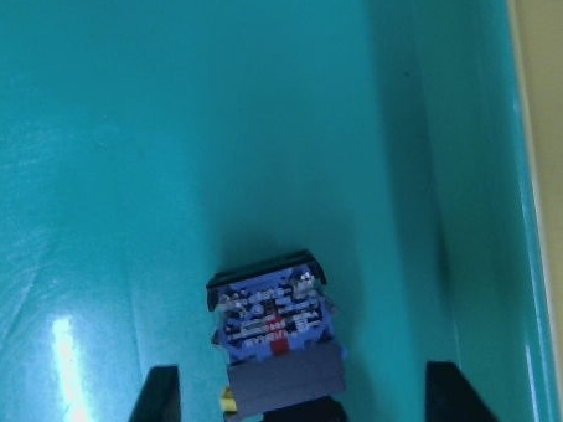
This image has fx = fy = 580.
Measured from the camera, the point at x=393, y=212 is 19.6 cm away.
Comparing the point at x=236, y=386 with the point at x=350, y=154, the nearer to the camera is the point at x=236, y=386.
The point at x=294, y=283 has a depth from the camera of 16.7 cm.
